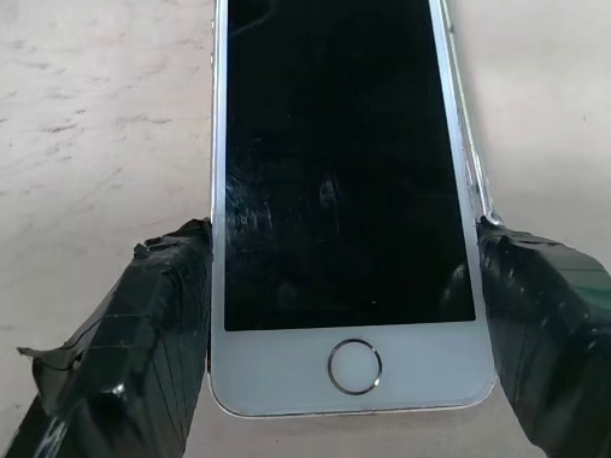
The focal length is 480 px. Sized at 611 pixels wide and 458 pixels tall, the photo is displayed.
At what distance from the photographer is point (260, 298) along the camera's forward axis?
0.098 metres

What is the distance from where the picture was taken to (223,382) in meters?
0.094

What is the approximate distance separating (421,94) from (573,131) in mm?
43

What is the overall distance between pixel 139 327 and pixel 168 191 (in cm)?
5.7

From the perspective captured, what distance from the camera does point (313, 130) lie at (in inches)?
4.23

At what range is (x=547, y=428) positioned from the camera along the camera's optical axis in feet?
0.234

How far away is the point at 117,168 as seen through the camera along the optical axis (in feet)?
0.378

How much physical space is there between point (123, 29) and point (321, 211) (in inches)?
3.03

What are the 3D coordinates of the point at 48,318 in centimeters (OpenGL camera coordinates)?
(-5.7, -2.0, -10.5)

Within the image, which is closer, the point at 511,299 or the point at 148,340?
the point at 148,340

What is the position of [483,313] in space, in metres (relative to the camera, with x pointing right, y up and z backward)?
(0.036, -0.017, -0.097)

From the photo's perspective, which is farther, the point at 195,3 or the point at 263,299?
the point at 195,3

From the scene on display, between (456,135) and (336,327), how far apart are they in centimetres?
5.1

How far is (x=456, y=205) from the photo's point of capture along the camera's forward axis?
10.3cm

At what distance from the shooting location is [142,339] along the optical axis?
62 mm

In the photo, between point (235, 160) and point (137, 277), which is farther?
point (235, 160)

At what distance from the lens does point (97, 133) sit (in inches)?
4.61

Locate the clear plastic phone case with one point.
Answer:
(469, 144)
